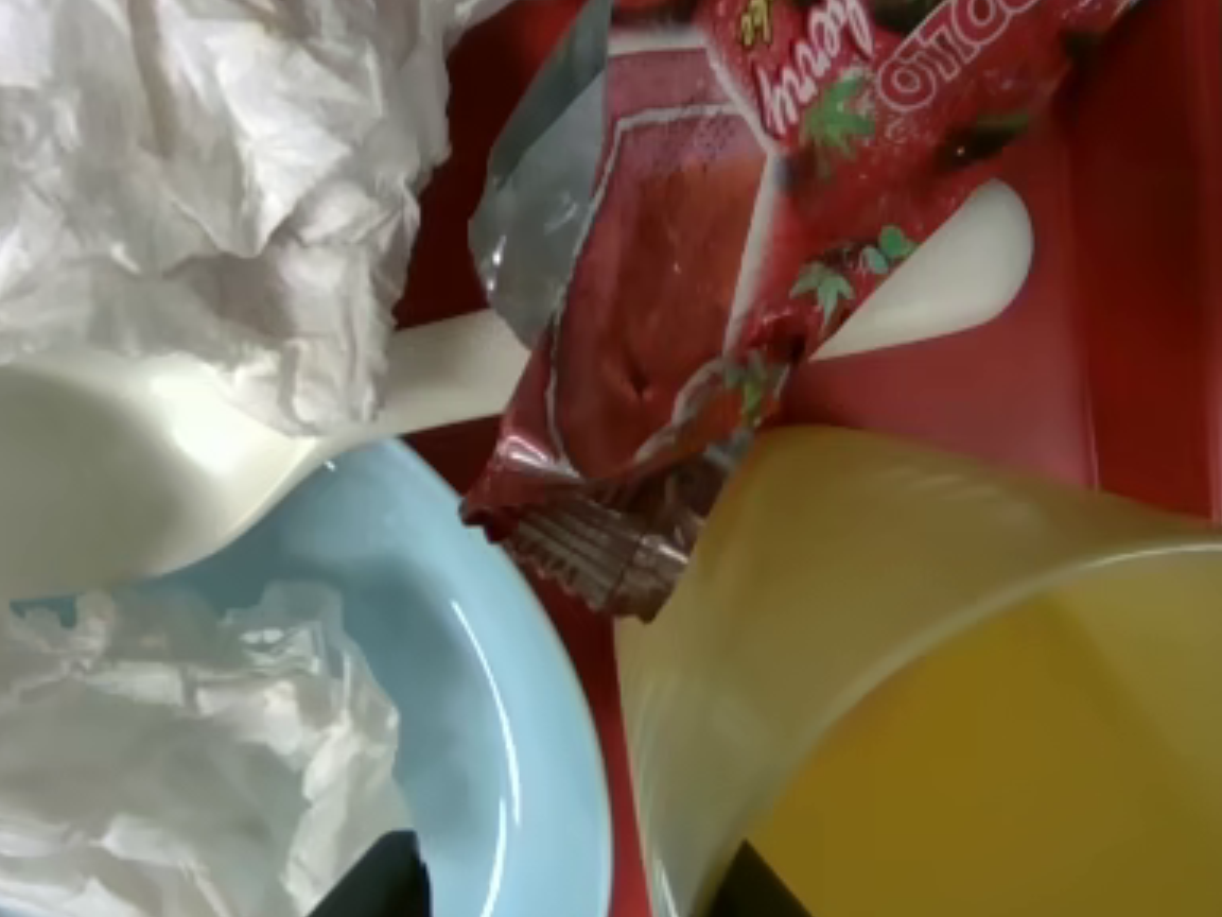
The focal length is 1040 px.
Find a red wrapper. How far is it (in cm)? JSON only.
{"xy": [835, 71], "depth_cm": 13.6}
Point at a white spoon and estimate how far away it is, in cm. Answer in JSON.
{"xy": [71, 469], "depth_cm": 10.8}
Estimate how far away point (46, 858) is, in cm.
11.9
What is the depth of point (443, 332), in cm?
12.1
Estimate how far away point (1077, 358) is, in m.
0.165
